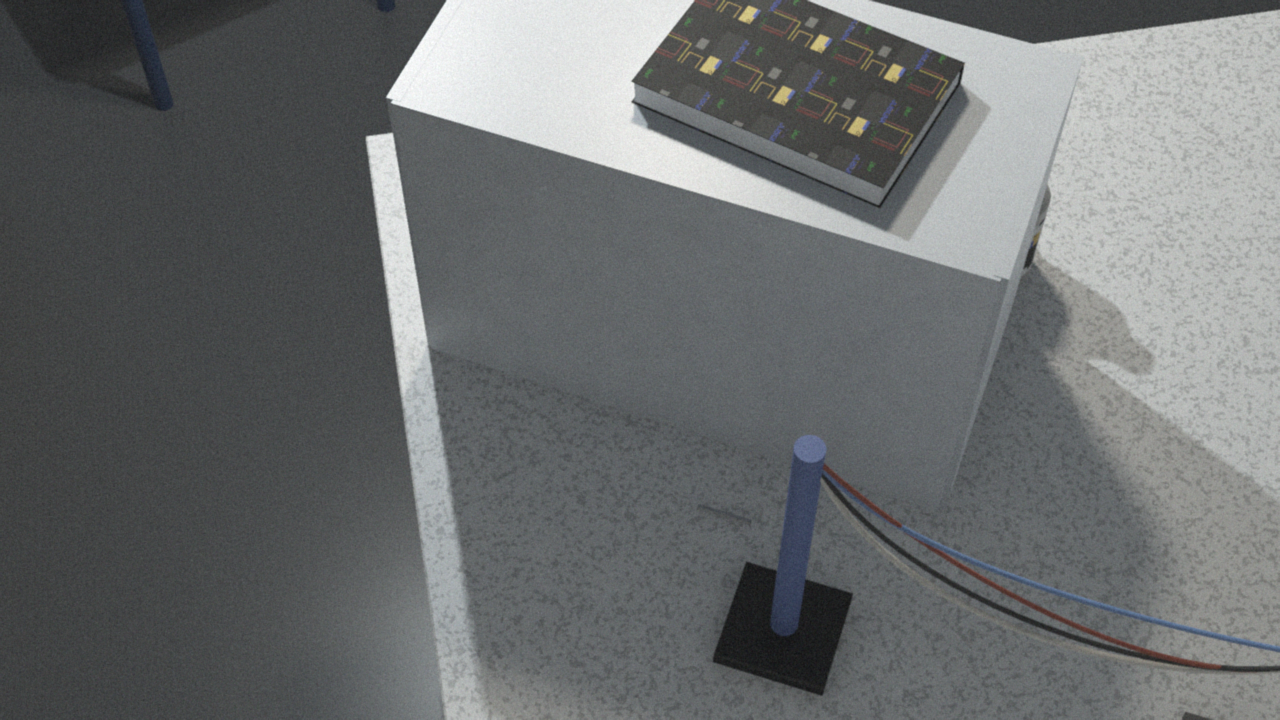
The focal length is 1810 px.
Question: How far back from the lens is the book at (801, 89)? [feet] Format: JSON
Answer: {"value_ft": 4.4}

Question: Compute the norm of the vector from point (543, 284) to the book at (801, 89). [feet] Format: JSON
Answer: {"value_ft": 0.9}

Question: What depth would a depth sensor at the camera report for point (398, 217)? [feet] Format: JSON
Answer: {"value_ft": 5.7}

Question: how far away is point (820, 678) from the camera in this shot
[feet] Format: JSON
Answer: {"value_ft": 4.7}

